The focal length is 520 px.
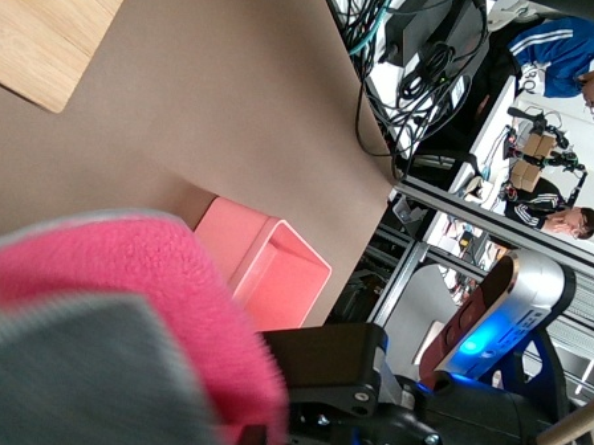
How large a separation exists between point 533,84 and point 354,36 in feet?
6.693

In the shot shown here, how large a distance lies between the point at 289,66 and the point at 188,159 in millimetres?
200

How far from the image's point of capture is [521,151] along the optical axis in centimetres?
236.3

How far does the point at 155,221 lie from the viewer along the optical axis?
0.562ft

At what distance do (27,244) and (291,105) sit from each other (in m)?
0.604

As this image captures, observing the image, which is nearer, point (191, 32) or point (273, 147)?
point (191, 32)

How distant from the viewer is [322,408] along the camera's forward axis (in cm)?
19.5

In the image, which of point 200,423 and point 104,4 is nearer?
point 200,423

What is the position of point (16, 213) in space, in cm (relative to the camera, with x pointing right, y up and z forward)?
(-23.8, 0.6, 45.4)

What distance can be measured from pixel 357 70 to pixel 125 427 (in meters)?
0.799

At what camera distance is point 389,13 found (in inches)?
33.83

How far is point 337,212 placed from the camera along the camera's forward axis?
103.1cm

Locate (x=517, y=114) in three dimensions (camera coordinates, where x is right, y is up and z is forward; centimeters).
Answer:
(90.3, 44.1, 207.5)

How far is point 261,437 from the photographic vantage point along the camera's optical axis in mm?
150

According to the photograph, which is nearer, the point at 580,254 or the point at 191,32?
the point at 191,32

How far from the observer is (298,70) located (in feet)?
2.381

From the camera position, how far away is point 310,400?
0.624ft
